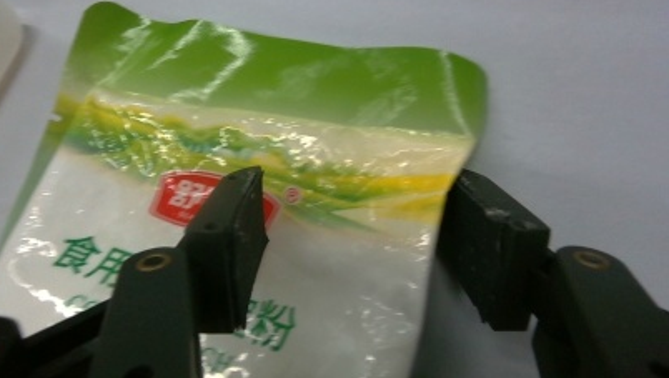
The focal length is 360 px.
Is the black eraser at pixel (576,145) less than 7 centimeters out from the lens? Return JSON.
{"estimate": null}
distance the green-and-white glossy plastic food pouch at pixel (336,267) and the surface at (485,280)
(in centimetres) Round it. Return JSON.
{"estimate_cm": 4}
